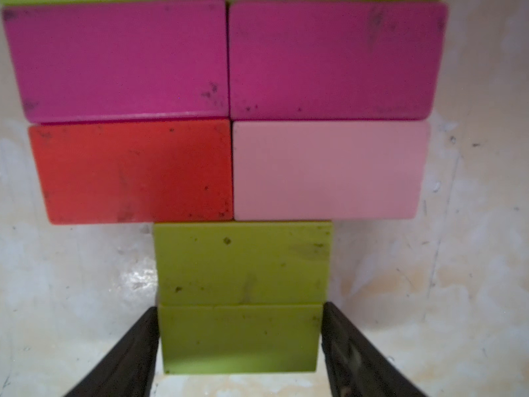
How far must you still advance to be level with the skewed magenta brick at (x=331, y=60) (centimeters)? Answer: Around 1.0 cm
Give me the side offset to the skewed magenta brick at (x=331, y=60), measured from the fingertips. (in centimeters) Answer: Right 2.6 cm
Work out how far left or right the pink brick at (x=313, y=170) is from the claw. (in centimeters) Answer: Right 2.4 cm
Find how much the skewed magenta brick at (x=331, y=60) is above or below the end effector axis, per the wrist camera. (in centimeters) Answer: Up 9.2 cm
in gripper frame, up/down to the pink brick at (x=313, y=170) (centimeters)? Answer: Up 6.3 cm
